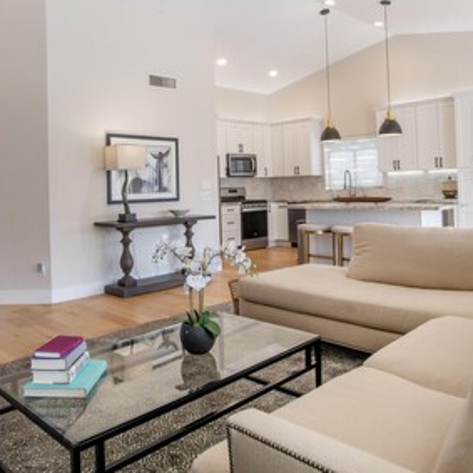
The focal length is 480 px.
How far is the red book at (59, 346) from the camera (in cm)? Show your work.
Endpoints: (34, 351), (87, 347)
Physical span ≈ 21.8 cm
Span in pixels = √((87 - 34)² + (351 - 347)²) = 53 px
Depth = focal length · physical span / span in pixels = 480 · 21.8 / 53 = 197.4 cm
